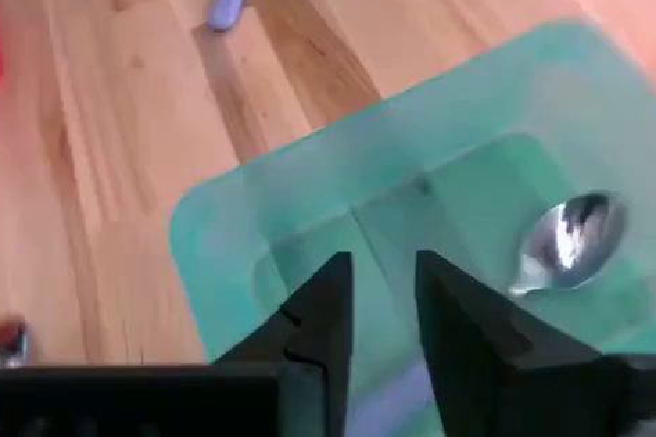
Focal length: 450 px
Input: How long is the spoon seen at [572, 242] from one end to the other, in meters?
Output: Approx. 0.054 meters.
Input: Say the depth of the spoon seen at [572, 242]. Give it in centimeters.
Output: Approx. 19.9 centimeters.
